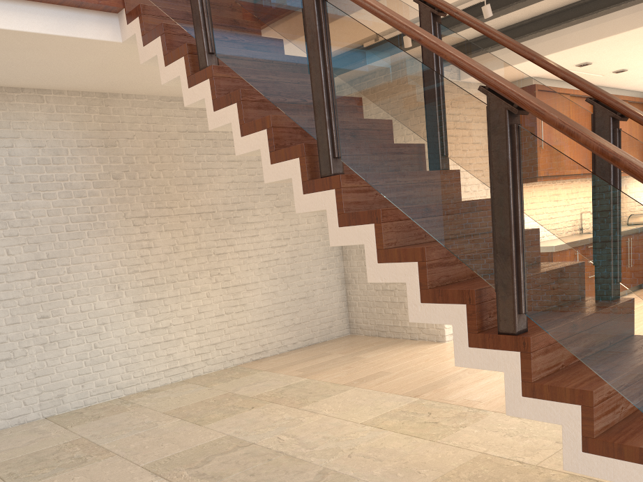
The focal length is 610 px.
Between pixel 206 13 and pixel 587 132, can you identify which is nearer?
pixel 587 132

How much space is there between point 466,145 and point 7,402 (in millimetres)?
4574

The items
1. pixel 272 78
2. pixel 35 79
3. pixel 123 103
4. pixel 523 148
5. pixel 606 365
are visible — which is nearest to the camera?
pixel 606 365

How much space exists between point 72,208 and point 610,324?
4870mm

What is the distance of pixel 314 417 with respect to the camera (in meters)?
4.54

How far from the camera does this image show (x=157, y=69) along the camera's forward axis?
5.44 metres

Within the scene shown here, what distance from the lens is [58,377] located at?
5.47 metres

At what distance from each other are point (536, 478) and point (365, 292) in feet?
15.3

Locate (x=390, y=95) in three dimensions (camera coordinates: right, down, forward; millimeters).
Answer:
(313, -642, 2908)

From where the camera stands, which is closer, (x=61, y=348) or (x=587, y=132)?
(x=587, y=132)

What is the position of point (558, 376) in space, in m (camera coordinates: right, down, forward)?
(0.98, 0.55, 2.45)

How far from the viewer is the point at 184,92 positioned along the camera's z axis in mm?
4124

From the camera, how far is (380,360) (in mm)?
6250

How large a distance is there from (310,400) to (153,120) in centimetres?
322

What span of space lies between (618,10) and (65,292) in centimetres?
554

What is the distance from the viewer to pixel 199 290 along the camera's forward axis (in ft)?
21.3

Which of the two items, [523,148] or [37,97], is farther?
[37,97]

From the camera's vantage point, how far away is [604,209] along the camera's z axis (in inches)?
87.1

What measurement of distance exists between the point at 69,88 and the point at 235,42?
2.65m

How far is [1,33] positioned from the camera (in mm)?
4221

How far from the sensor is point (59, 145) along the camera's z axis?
5.69 m

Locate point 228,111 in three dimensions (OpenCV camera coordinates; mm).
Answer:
(-548, -743, 3785)

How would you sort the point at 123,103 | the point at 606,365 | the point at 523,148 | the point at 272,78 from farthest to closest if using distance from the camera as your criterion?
1. the point at 123,103
2. the point at 272,78
3. the point at 523,148
4. the point at 606,365
